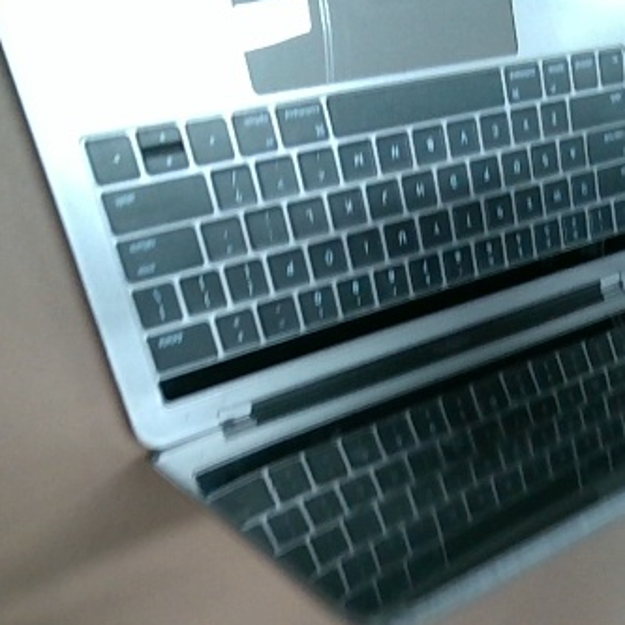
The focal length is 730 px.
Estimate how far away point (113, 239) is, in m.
0.276
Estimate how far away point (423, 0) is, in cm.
31.7
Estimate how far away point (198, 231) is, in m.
0.290
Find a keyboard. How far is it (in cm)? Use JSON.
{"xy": [284, 231], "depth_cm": 30.7}
